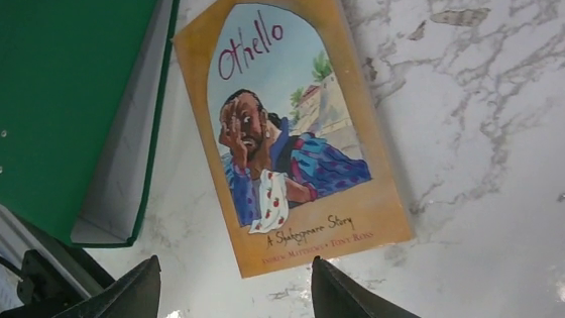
### For a person standing where the camera is and facing the same way, which hand, left or right, is farther from the green binder?
right

### If a robot asked for the rightmost of the tan book and the green binder picked the tan book, did it make a mistake?
no

### If paint floods the photo upward from the bottom, does the green binder stay clear of it longer than the tan book?
yes

### If you spun the picture half a turn, which of the green binder or the tan book would sit lower in the frame?
the green binder

